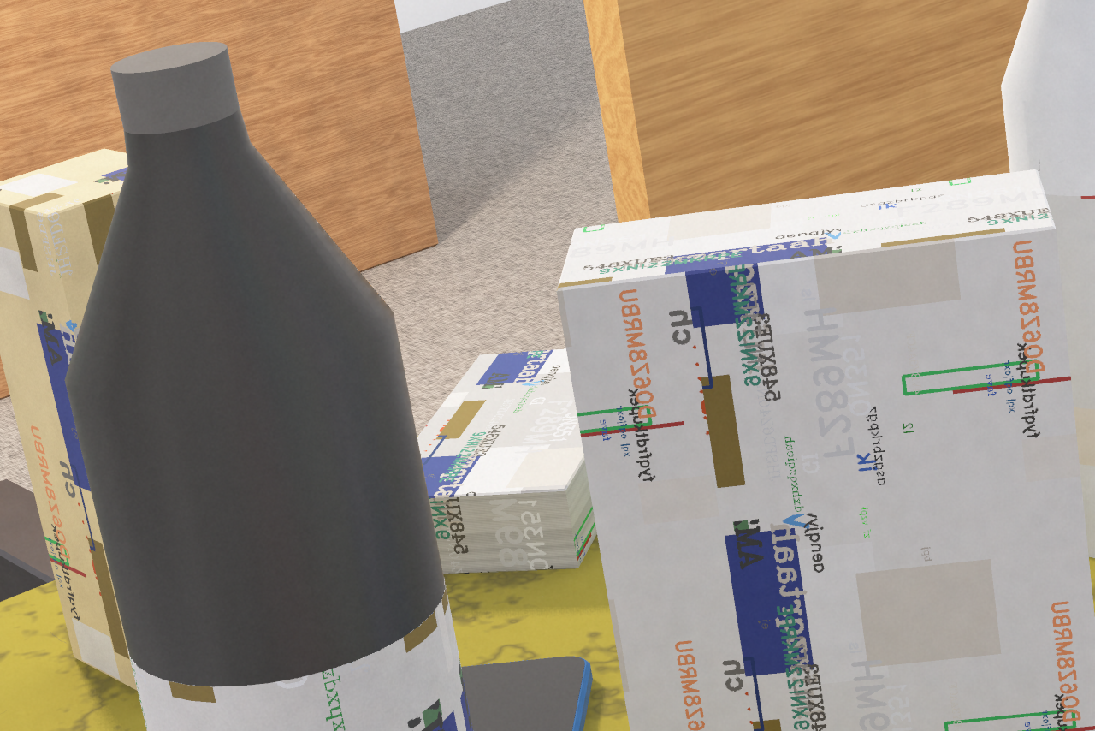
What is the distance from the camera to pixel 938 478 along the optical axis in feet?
2.535

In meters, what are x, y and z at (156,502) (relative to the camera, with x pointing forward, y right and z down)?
(0.651, -0.099, 0.035)

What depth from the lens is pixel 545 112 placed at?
17.237 feet

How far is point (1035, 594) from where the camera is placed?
783 mm

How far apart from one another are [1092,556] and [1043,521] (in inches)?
9.96

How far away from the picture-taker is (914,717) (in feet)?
2.626

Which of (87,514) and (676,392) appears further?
(87,514)

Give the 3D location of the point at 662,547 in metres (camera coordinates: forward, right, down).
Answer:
(0.789, 0.035, 0.056)

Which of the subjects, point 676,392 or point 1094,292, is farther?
point 1094,292

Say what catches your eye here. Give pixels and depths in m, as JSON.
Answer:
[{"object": "bottle", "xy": [252, 441], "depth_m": 0.642}]

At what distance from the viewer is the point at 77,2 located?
3.984 m

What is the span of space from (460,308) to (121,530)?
11.263ft

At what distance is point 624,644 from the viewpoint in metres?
0.801

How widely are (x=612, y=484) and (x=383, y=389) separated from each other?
138 mm

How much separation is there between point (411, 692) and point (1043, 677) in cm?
21.9

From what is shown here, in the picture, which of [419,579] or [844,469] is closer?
[419,579]

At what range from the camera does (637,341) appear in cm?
76.7

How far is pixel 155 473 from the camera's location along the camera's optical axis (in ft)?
2.126
